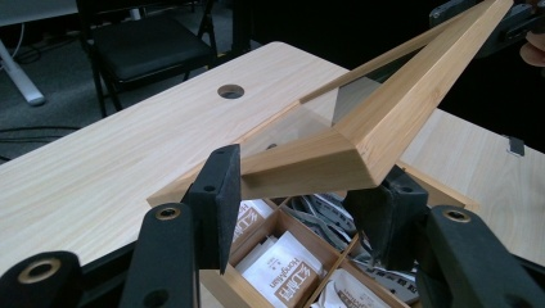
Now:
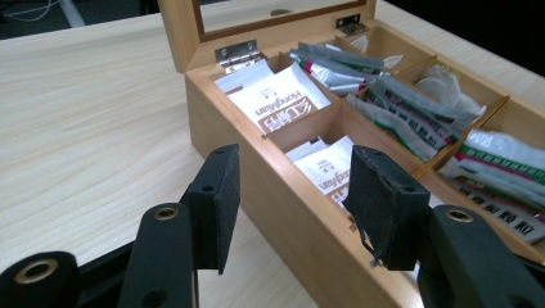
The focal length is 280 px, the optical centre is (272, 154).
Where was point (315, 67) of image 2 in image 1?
hidden
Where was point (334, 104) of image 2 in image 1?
[274, 210]
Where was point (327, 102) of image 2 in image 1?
[268, 208]
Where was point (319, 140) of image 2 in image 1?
[267, 239]
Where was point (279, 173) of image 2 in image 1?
[237, 292]
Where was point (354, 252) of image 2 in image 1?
out of view
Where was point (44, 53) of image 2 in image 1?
[22, 182]
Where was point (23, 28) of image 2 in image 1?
out of view
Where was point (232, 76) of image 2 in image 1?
hidden
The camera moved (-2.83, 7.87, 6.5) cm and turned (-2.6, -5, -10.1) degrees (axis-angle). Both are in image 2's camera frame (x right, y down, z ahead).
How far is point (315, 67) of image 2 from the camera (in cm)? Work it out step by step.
Match in image 1: hidden, so can't triangulate
Estimated depth ≈ 22.0 cm
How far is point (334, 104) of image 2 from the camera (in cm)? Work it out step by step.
Match in image 1: (274, 210)
Lens distortion: small
With the camera's turn undone = (274, 210) rotated by (2.6, 5, 10.1) degrees = (290, 199)
Shift in y = 199 - 104 = 95 px
Pixels from centre = 199 - 154 = 45 px
Depth = (focal length × move down - pixels from centre × move ahead) / shift = (280 × 7.87 - 45 × 6.5) / 95 = (2203.6 - 292.5) / 95 = 1911.1 / 95 = 20.1 cm
